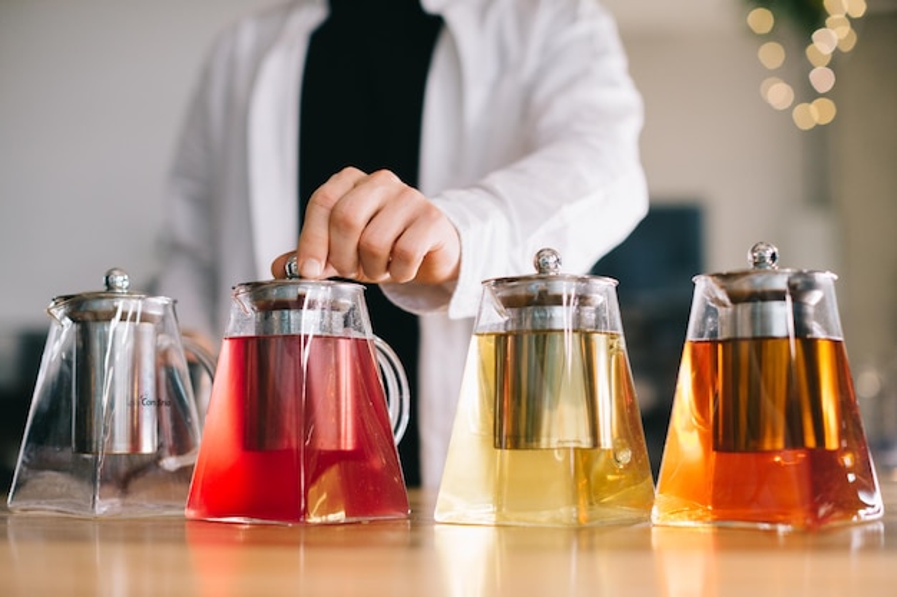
Longest visible extent of the glass teapot at 764,408, in centimeters? Roughly is fine. Spell it out.
Answer: Fifteen centimetres.
Distance from camera: which is greater, the glass teapot at 764,408 or the teapot handle at 394,388?
Answer: The teapot handle.
